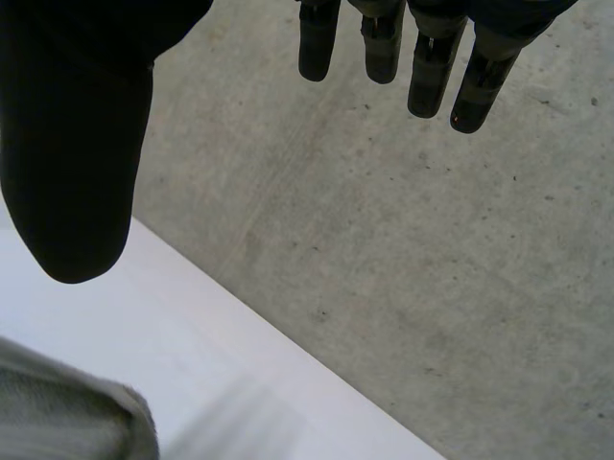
Prompt: From where this photo was taken, how far away is point 171,131? A rough figure will do.
Response: Approximately 765 mm

Prompt: If you stretched a string from point 423,251 straight to point 355,232, how long would it be? A rough figure will do.
Response: Approximately 119 mm

Prompt: How far from the camera would you say point 421,130 is? A rough figure will do.
Response: Approximately 627 mm

Prompt: Give me the range from the camera to point 423,251. A rough figure will do.
Response: Approximately 633 mm

Prompt: Please estimate how far point 421,130 lies from point 417,402. A rough figure will do.
Response: Approximately 463 mm

Prompt: What's the depth of point 402,436 in this frame? A rough figure will do.
Response: Approximately 616 mm

Prompt: Along the viewing direction, how far away is point 355,232? A rough figure will do.
Response: Approximately 665 mm

Prompt: How far is point 359,298 located from point 402,436? A rough figure will do.
Response: Approximately 233 mm

